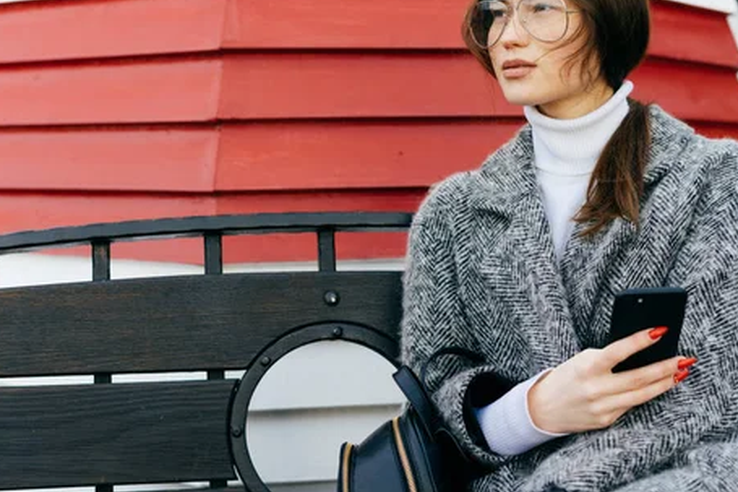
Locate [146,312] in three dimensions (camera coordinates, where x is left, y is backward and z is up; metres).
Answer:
(0.40, -2.21, -0.12)

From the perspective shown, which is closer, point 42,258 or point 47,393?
point 47,393

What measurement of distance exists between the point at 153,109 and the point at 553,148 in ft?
3.77

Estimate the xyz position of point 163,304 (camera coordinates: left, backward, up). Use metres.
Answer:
(0.37, -2.22, -0.10)

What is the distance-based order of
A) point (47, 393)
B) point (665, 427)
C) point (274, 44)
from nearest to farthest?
point (665, 427) < point (47, 393) < point (274, 44)

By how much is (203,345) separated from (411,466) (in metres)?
0.51

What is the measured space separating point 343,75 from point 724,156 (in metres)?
1.08

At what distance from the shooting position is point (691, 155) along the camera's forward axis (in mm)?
1957

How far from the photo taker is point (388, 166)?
2.77m

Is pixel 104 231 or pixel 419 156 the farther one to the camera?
pixel 419 156

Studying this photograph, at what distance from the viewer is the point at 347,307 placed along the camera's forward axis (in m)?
2.27

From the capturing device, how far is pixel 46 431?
2.18 meters

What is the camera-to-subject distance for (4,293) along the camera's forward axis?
2.19 m

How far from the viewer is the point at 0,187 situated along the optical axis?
125 inches

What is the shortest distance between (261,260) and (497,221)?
0.81 meters

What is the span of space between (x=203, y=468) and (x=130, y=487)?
80cm

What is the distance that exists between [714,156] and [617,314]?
1.19 ft

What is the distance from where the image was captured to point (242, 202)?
277 cm

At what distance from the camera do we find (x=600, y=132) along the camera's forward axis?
79.5 inches

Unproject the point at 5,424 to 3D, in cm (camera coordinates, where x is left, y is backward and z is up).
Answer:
(63, -216, -31)

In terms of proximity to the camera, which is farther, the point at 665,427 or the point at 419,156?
the point at 419,156

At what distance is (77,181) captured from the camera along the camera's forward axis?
9.82 feet

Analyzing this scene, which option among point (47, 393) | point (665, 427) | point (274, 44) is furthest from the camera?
point (274, 44)
